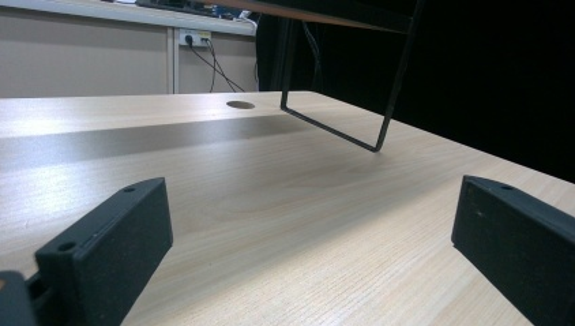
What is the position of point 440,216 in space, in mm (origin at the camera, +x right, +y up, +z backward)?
(154, -53, -295)

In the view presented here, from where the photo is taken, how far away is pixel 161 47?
1502 mm

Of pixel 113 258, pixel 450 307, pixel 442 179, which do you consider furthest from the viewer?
pixel 442 179

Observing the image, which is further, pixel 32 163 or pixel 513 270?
pixel 32 163

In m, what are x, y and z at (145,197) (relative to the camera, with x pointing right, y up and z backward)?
(-0.037, -0.009, -0.076)

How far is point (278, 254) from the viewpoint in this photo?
0.694 feet

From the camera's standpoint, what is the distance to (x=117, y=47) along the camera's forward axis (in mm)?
1389

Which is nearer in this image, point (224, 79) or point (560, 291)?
point (560, 291)

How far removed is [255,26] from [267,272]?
1821 millimetres

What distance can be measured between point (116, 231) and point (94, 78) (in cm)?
163.2

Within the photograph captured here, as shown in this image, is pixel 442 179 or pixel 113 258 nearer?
pixel 113 258

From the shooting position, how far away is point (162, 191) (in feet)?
0.280

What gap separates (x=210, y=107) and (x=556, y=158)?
3.242ft

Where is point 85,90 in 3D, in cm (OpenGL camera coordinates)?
(-95.0, 33.9, -138.2)

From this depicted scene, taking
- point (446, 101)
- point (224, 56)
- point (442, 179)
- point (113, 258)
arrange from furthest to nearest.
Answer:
point (224, 56) → point (446, 101) → point (442, 179) → point (113, 258)

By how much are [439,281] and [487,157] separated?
1.295 feet

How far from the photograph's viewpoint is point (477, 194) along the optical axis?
89mm

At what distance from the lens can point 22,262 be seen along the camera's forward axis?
0.575ft

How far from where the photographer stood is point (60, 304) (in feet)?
0.180

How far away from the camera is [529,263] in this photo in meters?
0.075

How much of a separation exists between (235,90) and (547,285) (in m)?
1.896

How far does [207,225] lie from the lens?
0.229 m

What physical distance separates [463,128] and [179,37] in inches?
54.50
